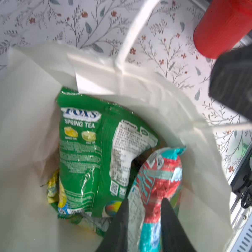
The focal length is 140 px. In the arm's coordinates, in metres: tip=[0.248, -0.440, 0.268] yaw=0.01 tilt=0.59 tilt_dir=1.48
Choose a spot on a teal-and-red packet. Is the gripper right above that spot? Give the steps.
Teal-and-red packet: at (157, 174)
Spot straight below the gripper: (140, 190)
Error right in the picture ≈ 0.013 m
Error up in the picture ≈ 0.016 m
Picture right, in the arm's axes = (cos(yaw), sin(yaw)) = (cos(0.01), sin(0.01)) = (1.000, 0.010)
Picture up, in the arm's axes = (-sin(yaw), cos(yaw)) = (-0.010, 1.000)
Move = error right × picture right + error up × picture up = 0.013 × (1.000, 0.010) + 0.016 × (-0.010, 1.000) = (0.013, 0.016) m
Goal = tip + move = (0.248, -0.440) + (0.013, 0.016) = (0.261, -0.424) m
Length of the move = √(0.013² + 0.016²) = 0.021 m
Lined up (within 0.02 m)? 0.021 ≥ 0.02, so no
